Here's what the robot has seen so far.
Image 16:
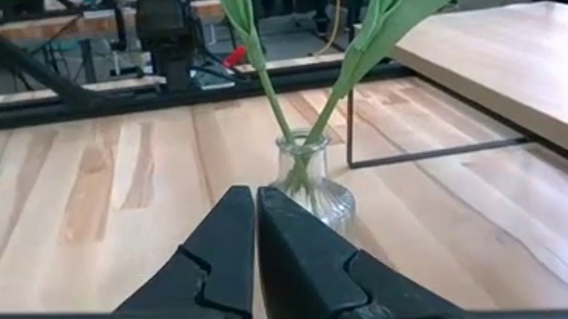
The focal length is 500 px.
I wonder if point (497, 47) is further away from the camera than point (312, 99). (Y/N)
N

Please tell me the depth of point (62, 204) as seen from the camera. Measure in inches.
18.7 inches

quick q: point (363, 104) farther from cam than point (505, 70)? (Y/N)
Y

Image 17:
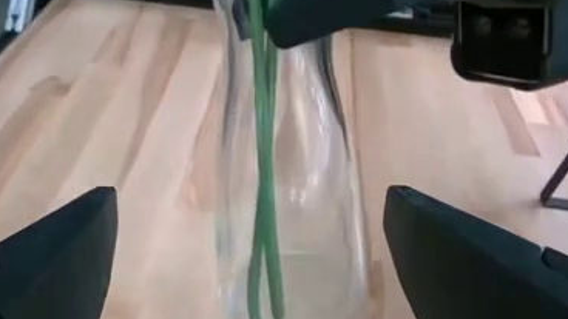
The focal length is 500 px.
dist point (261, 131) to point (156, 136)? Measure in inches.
11.0 inches

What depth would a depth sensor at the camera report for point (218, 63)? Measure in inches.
20.6 inches

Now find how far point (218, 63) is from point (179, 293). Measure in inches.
10.8 inches

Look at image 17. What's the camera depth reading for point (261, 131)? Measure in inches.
6.6 inches

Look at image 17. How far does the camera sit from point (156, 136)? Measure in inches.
16.8 inches

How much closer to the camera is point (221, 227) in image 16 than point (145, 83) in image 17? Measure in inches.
15.6 inches

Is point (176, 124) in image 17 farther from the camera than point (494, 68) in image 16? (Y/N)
Y

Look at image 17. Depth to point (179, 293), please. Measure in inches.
12.7 inches

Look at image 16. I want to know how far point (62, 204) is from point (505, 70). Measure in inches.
15.7 inches

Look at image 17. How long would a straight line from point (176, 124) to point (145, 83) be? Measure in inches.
2.7 inches

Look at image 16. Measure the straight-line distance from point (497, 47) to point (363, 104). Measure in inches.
13.0 inches

